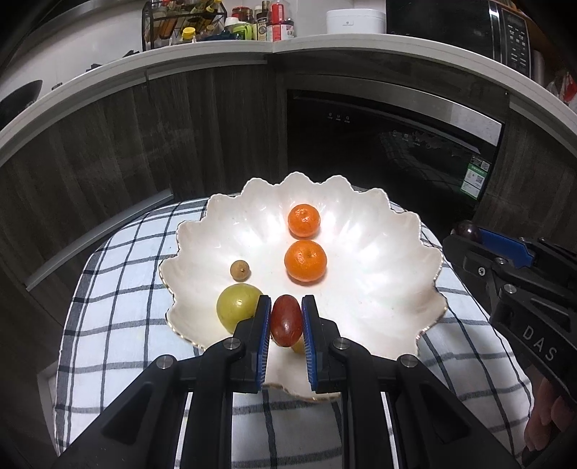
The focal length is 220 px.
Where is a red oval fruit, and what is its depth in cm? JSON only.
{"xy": [287, 325], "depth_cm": 10.2}
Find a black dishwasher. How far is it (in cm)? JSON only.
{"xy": [390, 144], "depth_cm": 43.2}
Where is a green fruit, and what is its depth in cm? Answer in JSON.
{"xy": [236, 311], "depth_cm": 17.9}
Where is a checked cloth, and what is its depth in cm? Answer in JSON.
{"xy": [119, 289], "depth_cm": 24.0}
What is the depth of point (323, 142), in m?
0.582
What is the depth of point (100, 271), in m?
0.258
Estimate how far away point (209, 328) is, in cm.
18.1
